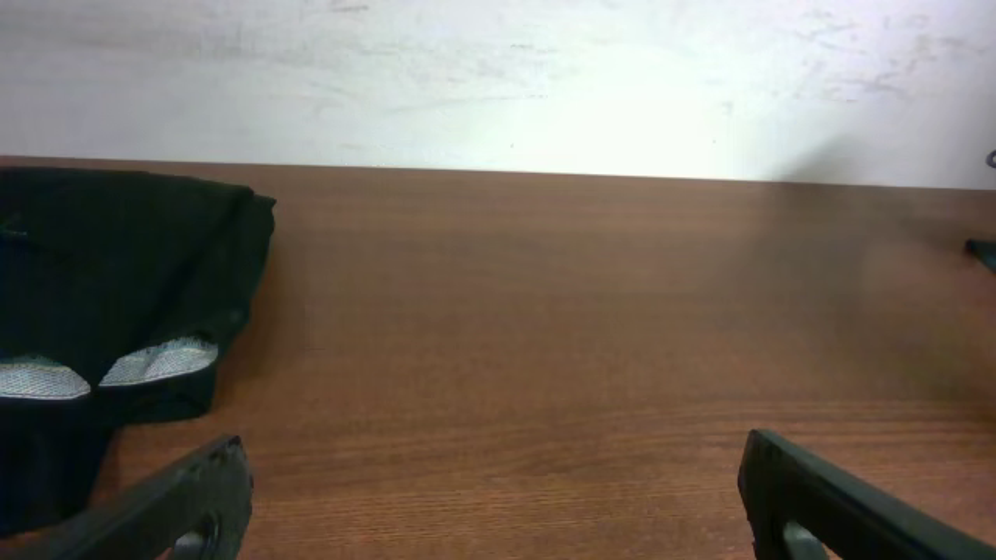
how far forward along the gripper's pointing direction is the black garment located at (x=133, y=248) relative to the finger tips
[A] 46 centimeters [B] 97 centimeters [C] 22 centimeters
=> C
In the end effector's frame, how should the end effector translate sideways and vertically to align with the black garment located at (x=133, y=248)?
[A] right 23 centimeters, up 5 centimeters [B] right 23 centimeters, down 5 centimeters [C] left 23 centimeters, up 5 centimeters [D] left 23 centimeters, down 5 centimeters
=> D
